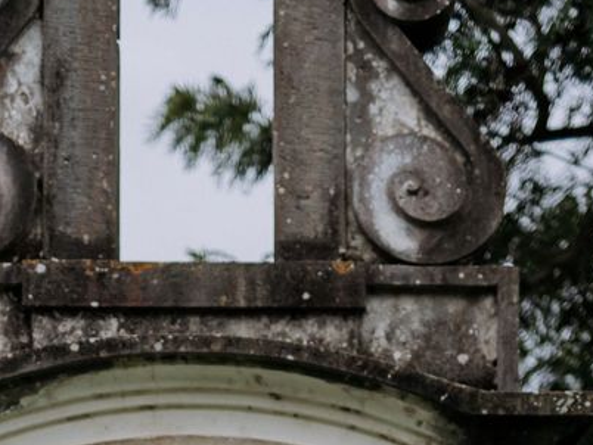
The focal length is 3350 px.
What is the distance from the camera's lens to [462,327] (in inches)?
336

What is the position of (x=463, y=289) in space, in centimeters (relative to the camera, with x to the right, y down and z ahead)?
(43, 17, 856)

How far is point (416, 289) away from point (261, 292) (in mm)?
404

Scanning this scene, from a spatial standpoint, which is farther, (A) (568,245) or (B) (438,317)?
(A) (568,245)

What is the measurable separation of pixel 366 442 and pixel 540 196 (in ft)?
13.9

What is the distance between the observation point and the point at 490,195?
28.6 feet

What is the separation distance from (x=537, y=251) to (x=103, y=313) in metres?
4.01

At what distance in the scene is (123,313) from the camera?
848 centimetres

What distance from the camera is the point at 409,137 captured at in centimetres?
876

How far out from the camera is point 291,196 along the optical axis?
8.71m

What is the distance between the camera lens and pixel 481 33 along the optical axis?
1280cm

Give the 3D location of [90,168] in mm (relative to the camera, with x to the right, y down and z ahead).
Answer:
(-536, -140, 8721)

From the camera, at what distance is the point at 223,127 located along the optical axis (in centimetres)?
1275

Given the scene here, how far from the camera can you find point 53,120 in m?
8.78

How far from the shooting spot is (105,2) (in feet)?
29.2

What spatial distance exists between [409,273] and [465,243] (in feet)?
0.64

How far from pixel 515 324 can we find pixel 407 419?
0.39 metres

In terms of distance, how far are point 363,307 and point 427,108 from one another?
621mm

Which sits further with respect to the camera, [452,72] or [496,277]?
[452,72]

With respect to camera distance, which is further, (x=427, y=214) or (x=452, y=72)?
(x=452, y=72)

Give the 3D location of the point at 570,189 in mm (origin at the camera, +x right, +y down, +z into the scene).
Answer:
(1020, -124, 12506)
